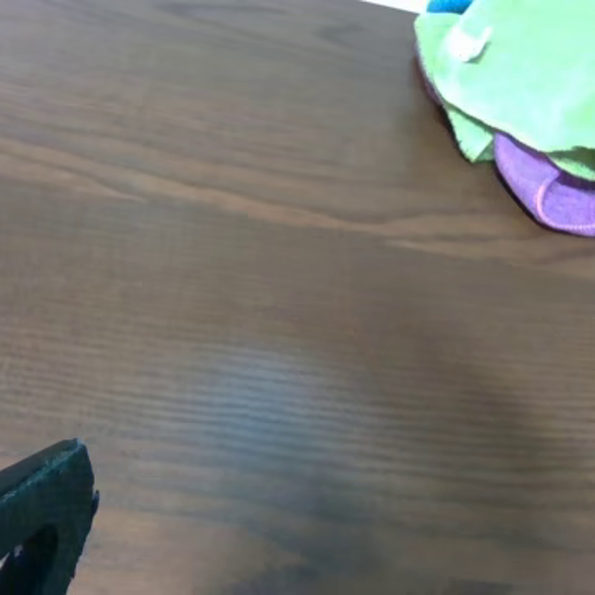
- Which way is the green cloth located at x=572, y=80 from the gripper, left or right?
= right
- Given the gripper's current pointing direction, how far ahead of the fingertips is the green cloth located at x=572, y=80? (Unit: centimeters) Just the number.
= 31.4
